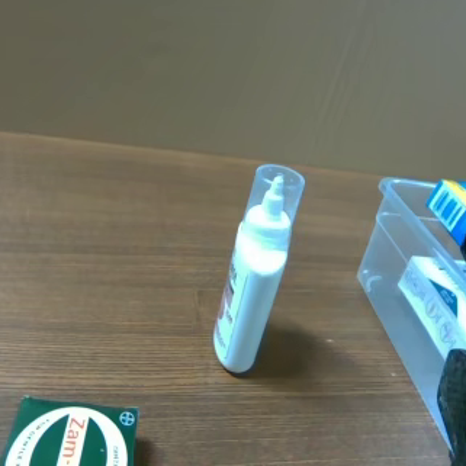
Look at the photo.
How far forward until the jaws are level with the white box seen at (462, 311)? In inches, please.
6.6 inches

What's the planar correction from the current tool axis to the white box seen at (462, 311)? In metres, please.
right by 0.157 metres / down by 0.119 metres

